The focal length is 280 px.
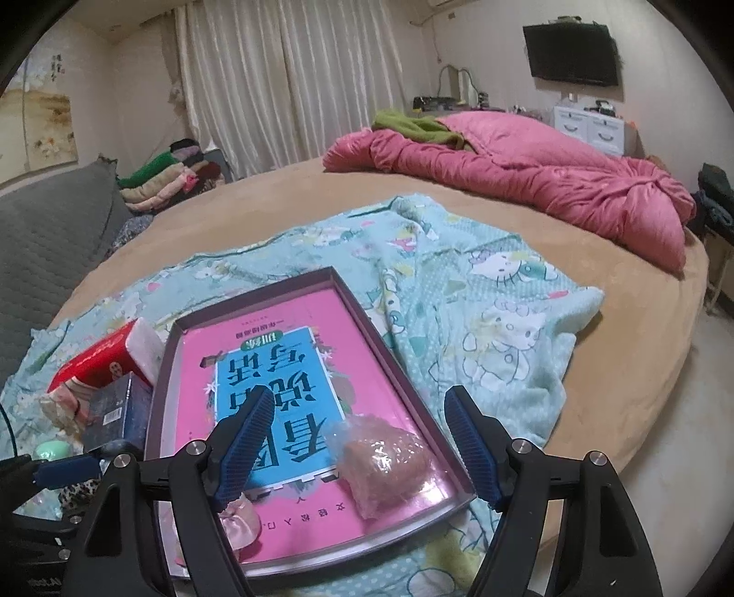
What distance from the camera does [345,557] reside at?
114 mm

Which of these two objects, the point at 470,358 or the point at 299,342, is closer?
the point at 470,358

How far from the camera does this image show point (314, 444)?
7.68 inches

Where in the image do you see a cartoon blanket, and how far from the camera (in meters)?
(482,299), 0.295 meters

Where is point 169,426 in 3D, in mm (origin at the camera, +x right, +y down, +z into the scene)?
(-186, 108, 211)

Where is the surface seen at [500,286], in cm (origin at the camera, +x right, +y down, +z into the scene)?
(16.3, -3.3, 30.6)

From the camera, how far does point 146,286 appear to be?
47.8 cm

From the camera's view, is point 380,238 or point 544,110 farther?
point 544,110

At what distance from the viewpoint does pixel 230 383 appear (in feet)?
0.829

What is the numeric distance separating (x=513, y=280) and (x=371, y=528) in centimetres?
30.0

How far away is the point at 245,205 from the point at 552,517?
1.052 meters

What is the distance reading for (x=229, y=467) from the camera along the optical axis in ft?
0.222

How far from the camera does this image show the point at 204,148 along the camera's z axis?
2.007 meters

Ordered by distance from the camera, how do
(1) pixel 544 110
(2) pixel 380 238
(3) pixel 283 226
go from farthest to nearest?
(1) pixel 544 110 → (3) pixel 283 226 → (2) pixel 380 238

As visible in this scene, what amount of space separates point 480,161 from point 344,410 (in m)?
0.682

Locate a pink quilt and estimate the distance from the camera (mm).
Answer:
(528, 170), 481 mm

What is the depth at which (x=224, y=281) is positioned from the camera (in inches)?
17.58

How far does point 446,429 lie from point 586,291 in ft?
0.685

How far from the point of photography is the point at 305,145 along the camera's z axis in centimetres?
240.3
